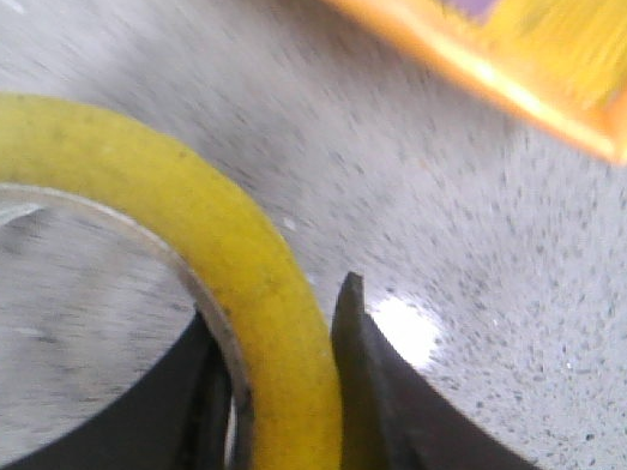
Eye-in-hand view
[INFO] camera range to point <192, 291>: 98 millimetres
[INFO] point <196, 146> farther than point <258, 347> by: 116 millimetres
[INFO] camera depth of point <314, 435>: 102 millimetres
[INFO] range point <83, 73> to point <314, 435>: 171 millimetres
